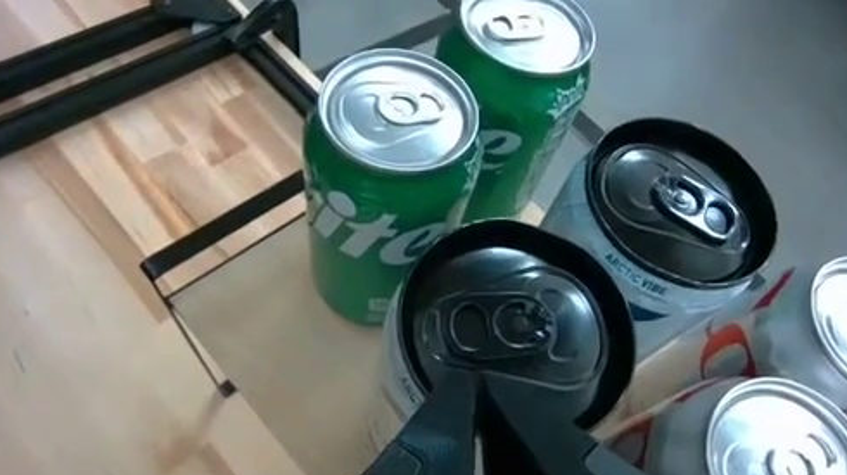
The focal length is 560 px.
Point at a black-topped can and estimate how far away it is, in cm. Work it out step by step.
Pixel: (662, 204)
Edge pixels: (603, 138), (724, 302)
Size in the image = sqrt((724 - 603)^2 + (302 - 138)^2) = 204 px
Real size: about 5.3 cm
Distance = focal length * real size / size in the image = 560 * 5.3 / 204 = 14.5 cm
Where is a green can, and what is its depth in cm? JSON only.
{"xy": [393, 152], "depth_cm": 18.0}
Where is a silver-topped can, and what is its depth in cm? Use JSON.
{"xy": [751, 441], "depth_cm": 15.9}
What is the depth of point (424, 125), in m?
0.187
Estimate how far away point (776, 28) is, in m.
2.087
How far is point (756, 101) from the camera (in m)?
1.897
